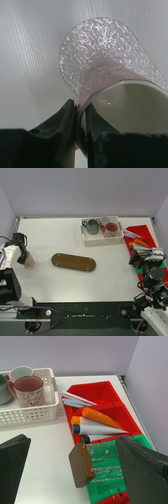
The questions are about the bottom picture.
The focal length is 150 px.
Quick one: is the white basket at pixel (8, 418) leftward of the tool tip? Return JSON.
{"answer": true}
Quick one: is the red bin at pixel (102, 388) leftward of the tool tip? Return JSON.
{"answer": false}
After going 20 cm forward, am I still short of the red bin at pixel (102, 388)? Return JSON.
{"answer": true}
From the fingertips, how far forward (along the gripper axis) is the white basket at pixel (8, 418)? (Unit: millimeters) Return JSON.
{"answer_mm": 214}
